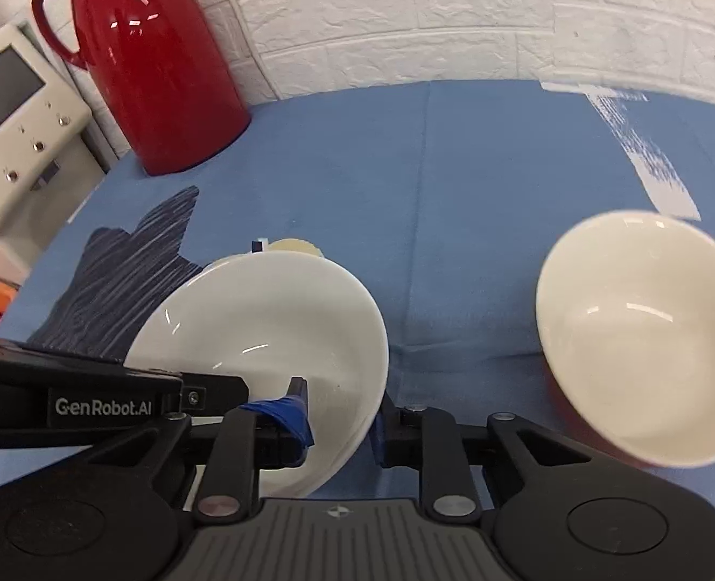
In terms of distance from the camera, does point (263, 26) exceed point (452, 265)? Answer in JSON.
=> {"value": true}
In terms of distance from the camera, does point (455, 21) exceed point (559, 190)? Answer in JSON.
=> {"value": true}
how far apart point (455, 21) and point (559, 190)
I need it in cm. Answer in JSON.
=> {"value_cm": 21.5}
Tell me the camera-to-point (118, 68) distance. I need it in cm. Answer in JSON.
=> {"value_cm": 29.1}
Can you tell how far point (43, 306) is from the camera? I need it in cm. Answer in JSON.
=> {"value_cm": 29.2}
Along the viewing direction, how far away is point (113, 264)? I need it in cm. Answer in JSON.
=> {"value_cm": 29.6}
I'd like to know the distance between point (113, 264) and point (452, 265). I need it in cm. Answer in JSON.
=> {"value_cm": 27.2}
